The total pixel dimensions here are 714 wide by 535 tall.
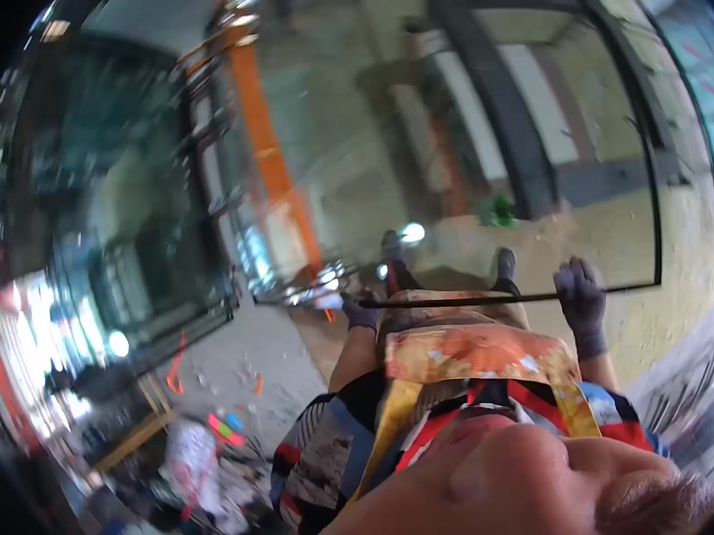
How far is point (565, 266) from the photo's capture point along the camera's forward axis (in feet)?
1.297

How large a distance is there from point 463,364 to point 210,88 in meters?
1.559

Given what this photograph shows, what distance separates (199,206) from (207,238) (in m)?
0.168

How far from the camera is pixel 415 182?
4.029 feet

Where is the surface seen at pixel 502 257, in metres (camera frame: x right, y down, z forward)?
(0.638, -0.041, 1.089)

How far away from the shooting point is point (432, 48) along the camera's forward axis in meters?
0.721

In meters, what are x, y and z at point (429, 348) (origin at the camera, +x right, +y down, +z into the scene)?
(0.069, 0.079, 0.251)

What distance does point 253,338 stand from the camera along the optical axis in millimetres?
1439

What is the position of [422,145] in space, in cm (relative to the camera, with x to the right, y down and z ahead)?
(29.6, -56.8, 116.1)

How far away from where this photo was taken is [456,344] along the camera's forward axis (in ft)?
0.801

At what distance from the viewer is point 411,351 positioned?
9.86 inches

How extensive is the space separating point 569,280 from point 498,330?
0.905ft

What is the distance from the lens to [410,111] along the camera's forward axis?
1.119 metres

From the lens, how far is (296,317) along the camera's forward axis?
138.9 centimetres

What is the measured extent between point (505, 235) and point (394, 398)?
1.153 m

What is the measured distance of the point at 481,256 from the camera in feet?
3.794
